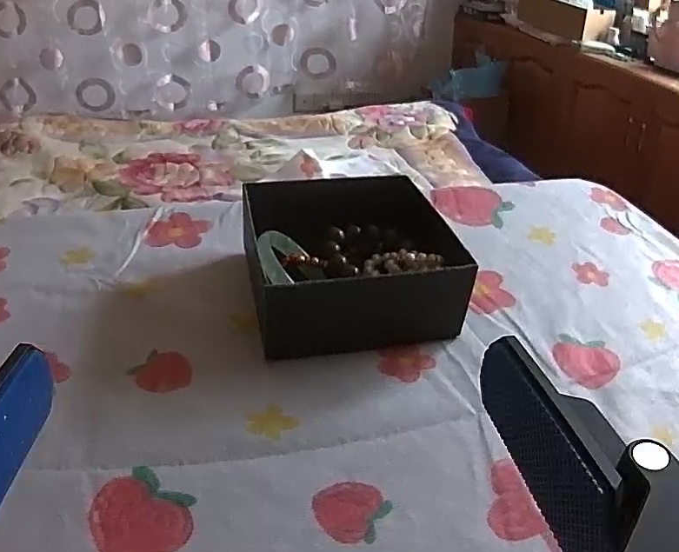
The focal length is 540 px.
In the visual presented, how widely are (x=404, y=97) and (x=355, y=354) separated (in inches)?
84.86

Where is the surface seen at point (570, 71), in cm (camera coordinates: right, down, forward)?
(81.5, -66.0, 161.8)

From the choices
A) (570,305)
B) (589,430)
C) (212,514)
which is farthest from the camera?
(570,305)

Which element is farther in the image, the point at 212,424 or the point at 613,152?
the point at 613,152

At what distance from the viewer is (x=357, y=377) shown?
0.31 meters

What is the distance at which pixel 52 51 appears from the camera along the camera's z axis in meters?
1.72

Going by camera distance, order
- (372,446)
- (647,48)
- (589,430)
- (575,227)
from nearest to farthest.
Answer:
1. (589,430)
2. (372,446)
3. (575,227)
4. (647,48)

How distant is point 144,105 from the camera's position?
1.97 meters

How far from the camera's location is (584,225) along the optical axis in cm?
47.4

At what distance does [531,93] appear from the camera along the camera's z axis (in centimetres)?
183.5

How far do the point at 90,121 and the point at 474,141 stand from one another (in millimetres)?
1043

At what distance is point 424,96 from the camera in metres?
2.14

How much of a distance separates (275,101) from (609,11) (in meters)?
1.41

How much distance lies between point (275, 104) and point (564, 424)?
2.23 meters

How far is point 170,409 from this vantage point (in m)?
0.27

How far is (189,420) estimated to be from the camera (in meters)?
0.27

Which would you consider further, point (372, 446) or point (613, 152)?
point (613, 152)

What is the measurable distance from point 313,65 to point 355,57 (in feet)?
0.60

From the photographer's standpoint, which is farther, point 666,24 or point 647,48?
point 647,48

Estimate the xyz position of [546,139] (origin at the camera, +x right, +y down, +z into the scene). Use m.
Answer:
(0.771, -0.471, 1.817)

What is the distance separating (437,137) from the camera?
4.434 feet

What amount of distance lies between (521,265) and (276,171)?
33.51 inches

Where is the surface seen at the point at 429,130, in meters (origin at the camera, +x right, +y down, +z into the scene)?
(0.245, -0.376, 1.366)
